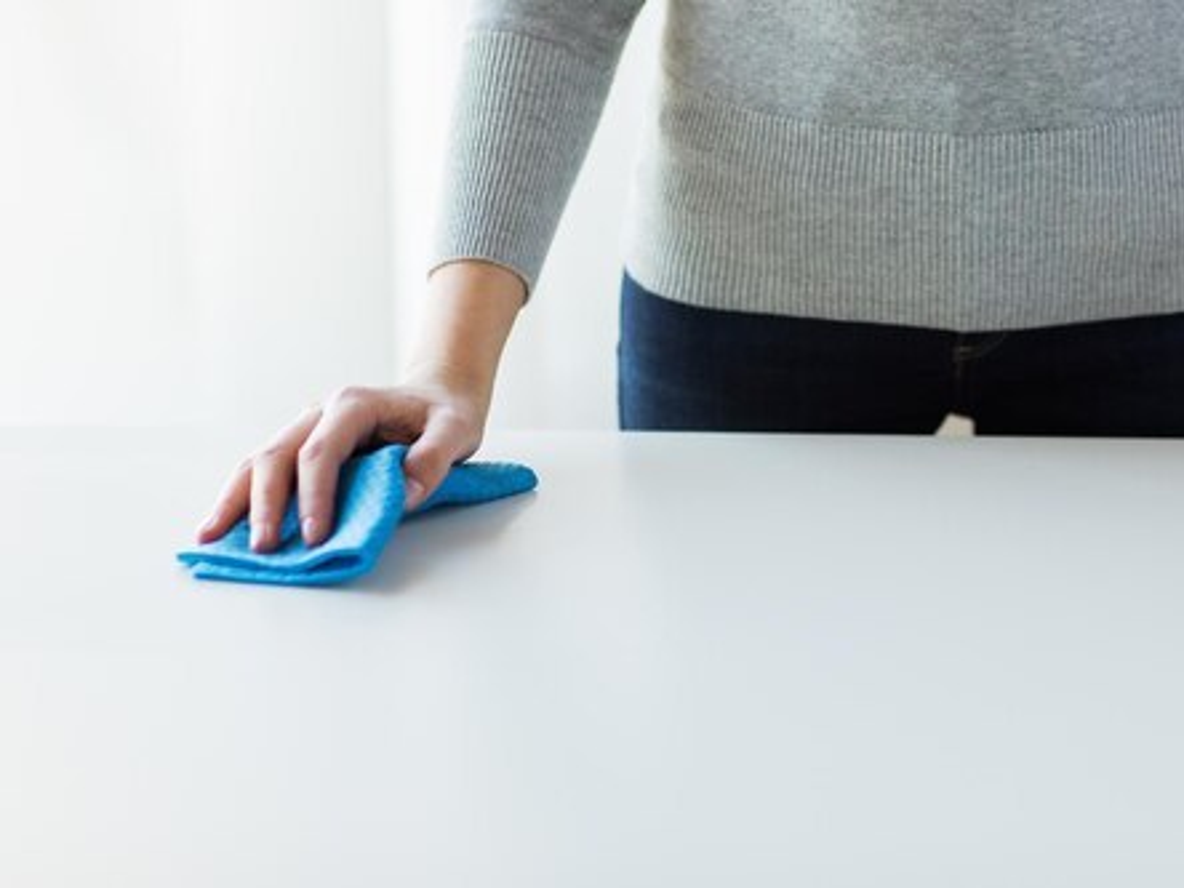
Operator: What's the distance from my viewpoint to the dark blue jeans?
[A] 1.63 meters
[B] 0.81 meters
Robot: [A]
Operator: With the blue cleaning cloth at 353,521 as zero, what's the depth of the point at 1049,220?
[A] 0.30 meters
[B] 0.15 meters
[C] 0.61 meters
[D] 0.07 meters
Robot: [A]
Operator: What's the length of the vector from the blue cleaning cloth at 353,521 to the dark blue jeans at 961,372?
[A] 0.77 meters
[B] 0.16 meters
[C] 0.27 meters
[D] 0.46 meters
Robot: [D]
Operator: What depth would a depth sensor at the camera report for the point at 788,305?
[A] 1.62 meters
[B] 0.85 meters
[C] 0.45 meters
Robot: [A]
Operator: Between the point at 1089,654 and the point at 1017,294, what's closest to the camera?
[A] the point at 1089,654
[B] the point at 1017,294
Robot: [A]
